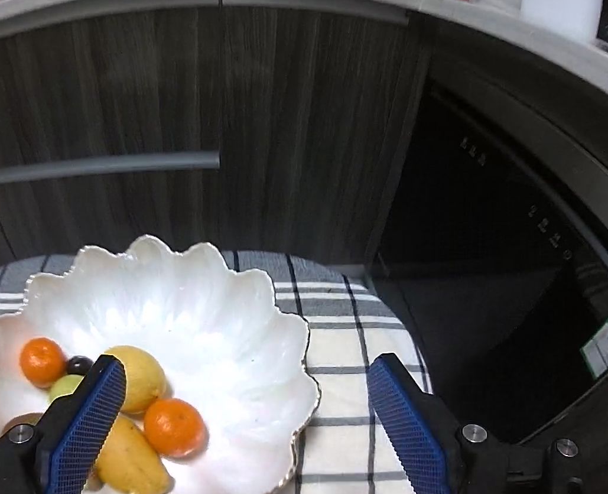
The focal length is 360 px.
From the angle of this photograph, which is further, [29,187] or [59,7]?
[29,187]

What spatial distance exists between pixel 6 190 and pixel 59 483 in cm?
89.5

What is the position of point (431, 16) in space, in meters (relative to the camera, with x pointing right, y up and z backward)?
(0.268, 0.446, -0.582)

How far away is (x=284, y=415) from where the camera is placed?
0.258 m

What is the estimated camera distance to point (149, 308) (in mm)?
338

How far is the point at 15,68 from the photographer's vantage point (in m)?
0.483

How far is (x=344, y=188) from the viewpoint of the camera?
0.852 metres

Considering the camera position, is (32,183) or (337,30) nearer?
(337,30)

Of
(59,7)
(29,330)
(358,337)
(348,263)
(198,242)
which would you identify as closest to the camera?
(29,330)

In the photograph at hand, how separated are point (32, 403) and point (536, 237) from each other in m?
0.602

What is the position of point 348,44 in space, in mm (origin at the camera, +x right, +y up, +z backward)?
(99, 388, -624)

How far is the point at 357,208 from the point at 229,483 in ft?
2.458

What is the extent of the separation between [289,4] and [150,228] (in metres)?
0.593

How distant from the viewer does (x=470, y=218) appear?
22.53 inches

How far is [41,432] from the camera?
6.3 cm

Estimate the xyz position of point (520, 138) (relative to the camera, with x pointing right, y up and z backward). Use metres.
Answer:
(0.310, 0.151, -0.433)

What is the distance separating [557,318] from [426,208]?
0.380m

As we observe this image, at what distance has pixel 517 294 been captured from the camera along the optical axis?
461 millimetres

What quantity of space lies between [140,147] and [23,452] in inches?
28.73

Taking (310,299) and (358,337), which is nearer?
(358,337)

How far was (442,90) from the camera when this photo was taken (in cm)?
60.4

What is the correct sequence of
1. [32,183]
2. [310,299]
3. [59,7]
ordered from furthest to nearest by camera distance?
[32,183]
[59,7]
[310,299]

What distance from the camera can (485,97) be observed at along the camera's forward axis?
0.492 meters
